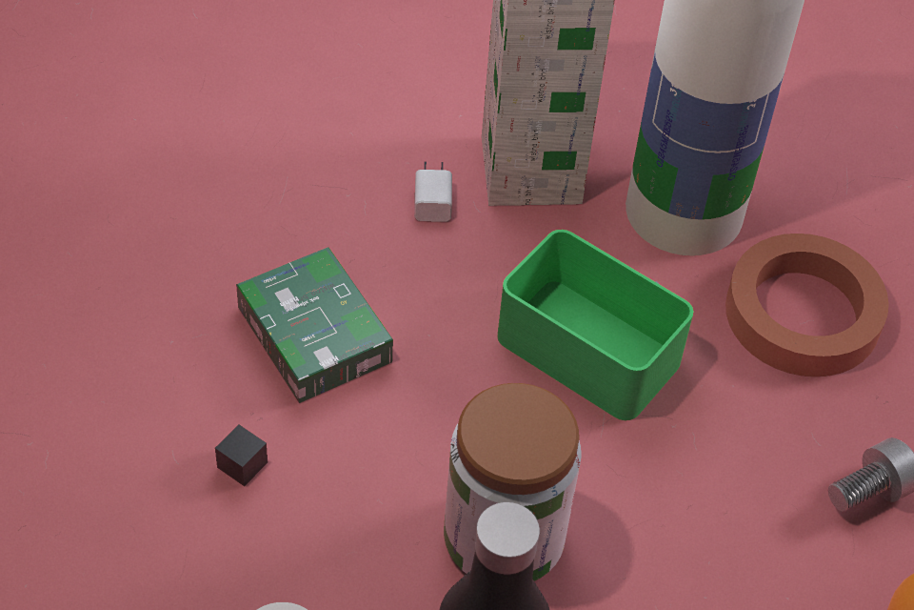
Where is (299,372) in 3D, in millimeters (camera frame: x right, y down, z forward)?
(-104, 44, 1107)

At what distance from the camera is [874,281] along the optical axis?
1185 millimetres

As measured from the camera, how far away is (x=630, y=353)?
116.1 centimetres

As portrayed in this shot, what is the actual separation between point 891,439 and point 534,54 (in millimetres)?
346

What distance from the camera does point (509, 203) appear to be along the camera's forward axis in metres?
1.242

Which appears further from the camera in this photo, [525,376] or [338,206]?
[338,206]

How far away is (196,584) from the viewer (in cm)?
103.7

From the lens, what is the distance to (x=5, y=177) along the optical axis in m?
1.237

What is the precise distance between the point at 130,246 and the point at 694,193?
40.2 centimetres

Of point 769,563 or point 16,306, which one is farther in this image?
point 16,306

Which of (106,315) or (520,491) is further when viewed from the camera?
(106,315)

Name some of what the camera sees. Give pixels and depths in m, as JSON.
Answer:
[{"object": "jar", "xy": [514, 466], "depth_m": 0.958}, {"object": "bolt", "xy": [877, 476], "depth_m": 1.079}]

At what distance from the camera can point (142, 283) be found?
3.878 ft

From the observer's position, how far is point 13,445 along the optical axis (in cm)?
109.3

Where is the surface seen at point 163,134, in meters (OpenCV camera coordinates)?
(-0.223, -0.129, 1.272)

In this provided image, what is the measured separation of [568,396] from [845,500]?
0.196 metres

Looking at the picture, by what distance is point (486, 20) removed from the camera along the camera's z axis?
1.369 meters

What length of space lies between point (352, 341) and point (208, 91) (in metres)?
0.288
